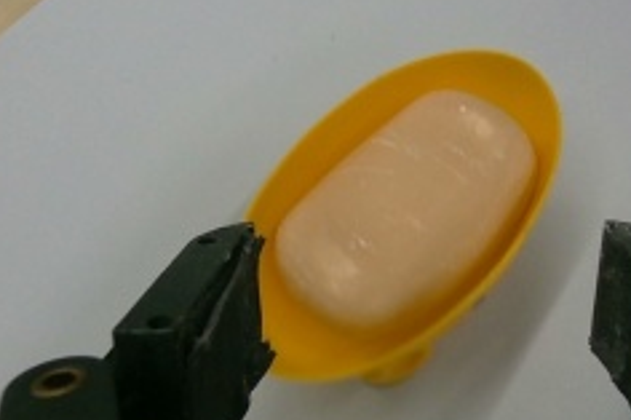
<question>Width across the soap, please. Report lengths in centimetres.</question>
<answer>5.7</answer>
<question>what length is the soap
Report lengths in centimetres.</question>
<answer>9.2</answer>
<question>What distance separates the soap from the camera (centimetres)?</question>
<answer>18.6</answer>
